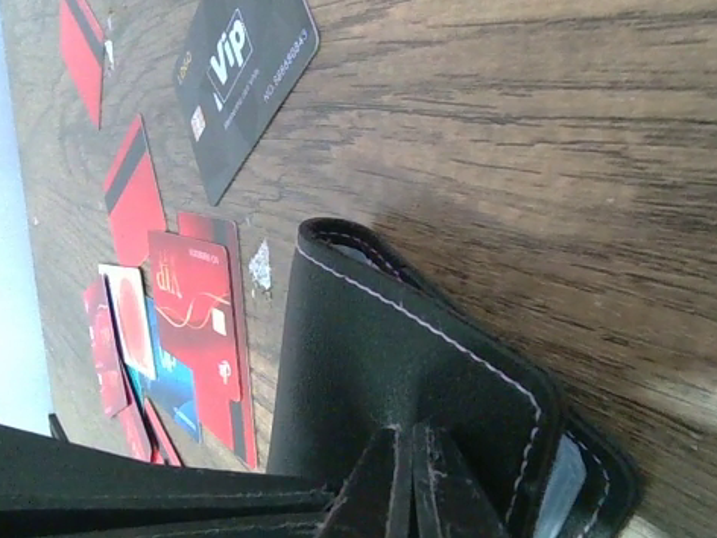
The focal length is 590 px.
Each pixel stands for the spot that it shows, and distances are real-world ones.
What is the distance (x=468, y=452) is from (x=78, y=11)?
1.058 ft

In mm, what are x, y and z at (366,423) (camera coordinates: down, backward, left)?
(29, -113, -2)

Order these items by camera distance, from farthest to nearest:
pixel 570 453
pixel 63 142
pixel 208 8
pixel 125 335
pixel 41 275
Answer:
pixel 41 275
pixel 63 142
pixel 125 335
pixel 208 8
pixel 570 453

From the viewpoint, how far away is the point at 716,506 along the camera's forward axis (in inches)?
2.99

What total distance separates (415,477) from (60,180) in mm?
419

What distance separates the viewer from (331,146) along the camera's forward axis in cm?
13.9

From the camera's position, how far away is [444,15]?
0.102 meters

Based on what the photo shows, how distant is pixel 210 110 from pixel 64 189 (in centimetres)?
27.6

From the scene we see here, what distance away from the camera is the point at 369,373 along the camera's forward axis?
0.357ft

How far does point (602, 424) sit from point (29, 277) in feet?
2.215

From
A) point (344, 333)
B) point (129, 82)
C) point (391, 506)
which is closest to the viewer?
point (391, 506)

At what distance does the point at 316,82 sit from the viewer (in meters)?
0.140

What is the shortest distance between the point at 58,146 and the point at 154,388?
0.210 meters

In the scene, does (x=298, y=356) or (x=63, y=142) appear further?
(x=63, y=142)

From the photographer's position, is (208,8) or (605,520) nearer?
(605,520)

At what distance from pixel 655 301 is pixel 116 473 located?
0.296 feet

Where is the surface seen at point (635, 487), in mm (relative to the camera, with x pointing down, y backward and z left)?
(32, -84, -40)

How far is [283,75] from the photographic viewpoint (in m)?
0.150

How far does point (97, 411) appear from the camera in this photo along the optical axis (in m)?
0.440

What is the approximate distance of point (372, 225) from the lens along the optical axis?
130mm

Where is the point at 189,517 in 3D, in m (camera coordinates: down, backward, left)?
(0.041, -0.100, 0.027)

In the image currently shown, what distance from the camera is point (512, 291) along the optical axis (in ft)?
0.327
